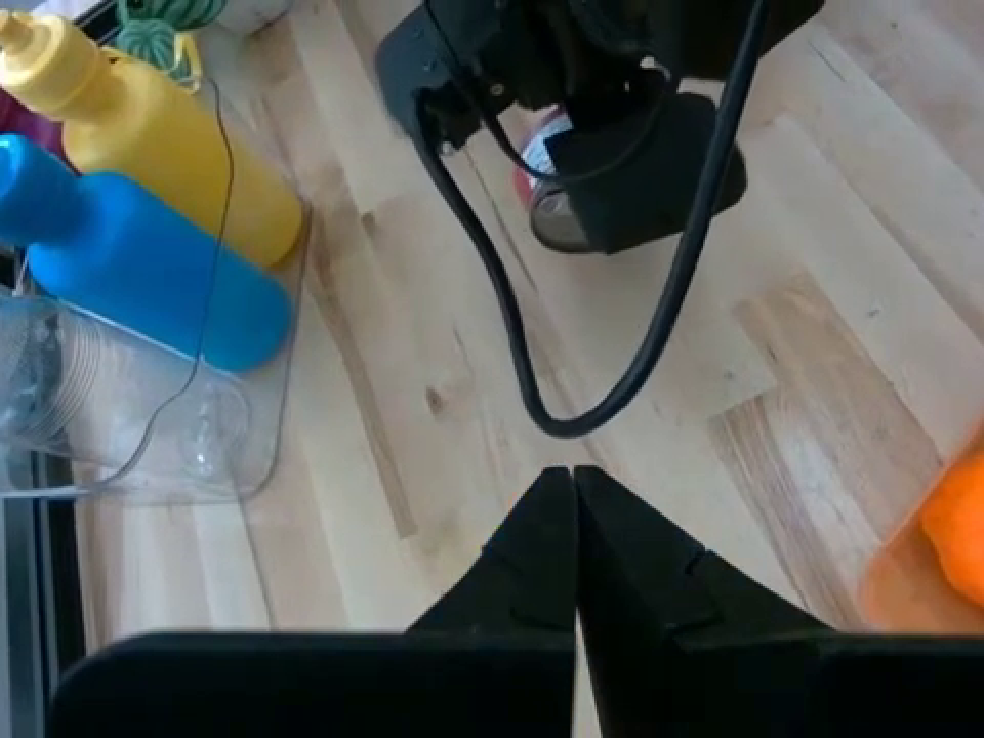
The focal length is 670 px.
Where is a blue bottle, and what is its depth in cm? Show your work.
Pixel: (124, 257)
Edges: (74, 305), (134, 184)
Apparent size = √((134 − 74)² + (305 − 184)²) = 135 px
Physical size ≈ 7.0 cm
Depth = focal length × physical size ÷ apparent size = 670 × 7.0 ÷ 135 = 34.7 cm
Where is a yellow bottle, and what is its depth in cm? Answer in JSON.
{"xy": [142, 132], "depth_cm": 35.4}
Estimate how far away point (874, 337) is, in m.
0.324
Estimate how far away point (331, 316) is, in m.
0.439
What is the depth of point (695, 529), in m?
0.323
